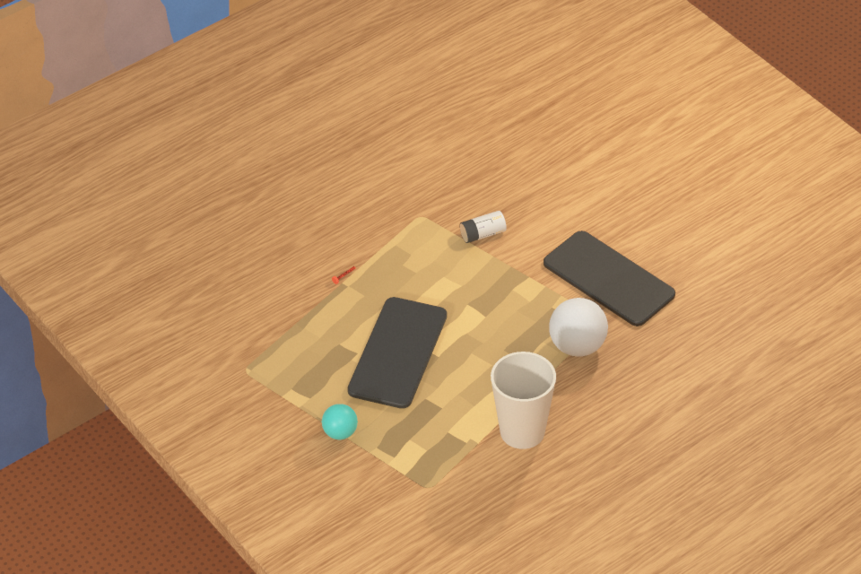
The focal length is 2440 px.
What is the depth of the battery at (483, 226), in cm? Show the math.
Physical size: about 5.5 cm
Edge pixels: (461, 233), (504, 220)
Size in pixels = sqrt((504 - 461)^2 + (233 - 220)^2) = 45 px
Distance = focal length * physical size / size in pixels = 2440 * 5.5 / 45 = 298.2 cm
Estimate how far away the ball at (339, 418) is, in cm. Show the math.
Physical size: about 3.8 cm
Edge pixels: (339, 404), (339, 439)
Size in pixels = 439 - 404 = 35 px
Distance = focal length * physical size / size in pixels = 2440 * 3.8 / 35 = 264.9 cm
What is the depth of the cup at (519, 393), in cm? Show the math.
Physical size: about 10.6 cm
Edge pixels: (509, 444), (528, 352)
Size in pixels = sqrt((528 - 509)^2 + (444 - 352)^2) = 94 px
Distance = focal length * physical size / size in pixels = 2440 * 10.6 / 94 = 275.1 cm
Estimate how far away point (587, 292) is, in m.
2.847
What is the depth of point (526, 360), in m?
2.673
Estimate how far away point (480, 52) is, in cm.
314.3
